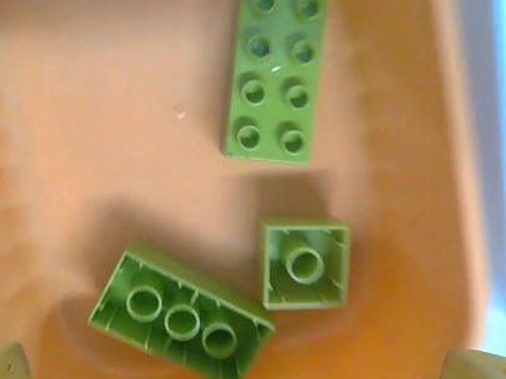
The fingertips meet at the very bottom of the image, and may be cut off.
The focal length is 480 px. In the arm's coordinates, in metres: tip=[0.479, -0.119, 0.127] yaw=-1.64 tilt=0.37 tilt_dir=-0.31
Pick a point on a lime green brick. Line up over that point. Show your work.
Lime green brick: pixel (304, 251)
Going straight down, the gripper lands at: (211, 252)
Offset right in the picture ≈ 0.035 m
Offset up in the picture ≈ 0.004 m
Picture right, in the arm's axes = (cos(yaw), sin(yaw)) = (cos(-1.64), sin(-1.64)) = (-0.069, -0.998)
Picture up, in the arm's axes = (-sin(yaw), cos(yaw)) = (0.998, -0.069)
Move = offset right × picture right + offset up × picture up = 0.035 × (-0.069, -0.998) + 0.004 × (0.998, -0.069) = (0.002, -0.035) m
Target = tip + move = (0.479, -0.119) + (0.002, -0.035) = (0.481, -0.154) m
Distance to move = √(0.002² + (-0.035)²) = 0.035 m
Already lined up (within 0.02 m)? 0.035 ≥ 0.02, so no
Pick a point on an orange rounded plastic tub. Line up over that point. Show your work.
Orange rounded plastic tub: pixel (42, 47)
Going straight down, the gripper lands at: (211, 252)
Offset right in the picture ≈ -0.066 m
Offset up in the picture ≈ 0.083 m
Picture right, in the arm's axes = (cos(yaw), sin(yaw)) = (cos(-1.64), sin(-1.64)) = (-0.069, -0.998)
Picture up, in the arm's axes = (-sin(yaw), cos(yaw)) = (0.998, -0.069)
Move = offset right × picture right + offset up × picture up = -0.066 × (-0.069, -0.998) + 0.083 × (0.998, -0.069) = (0.087, 0.060) m
Target = tip + move = (0.479, -0.119) + (0.087, 0.060) = (0.566, -0.059) m
Distance to move = √(0.087² + 0.060²) = 0.106 m
Already lined up (within 0.02 m)? 0.106 ≥ 0.02, so no
